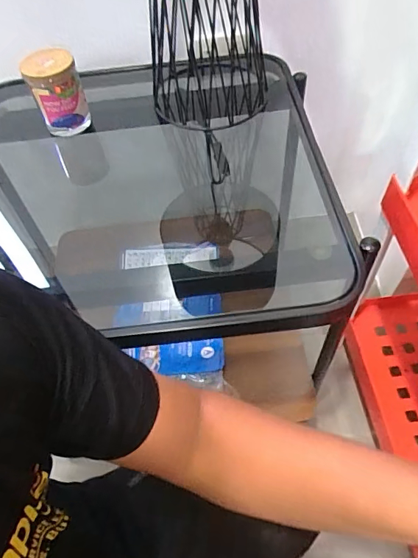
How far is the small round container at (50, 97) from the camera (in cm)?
59.9
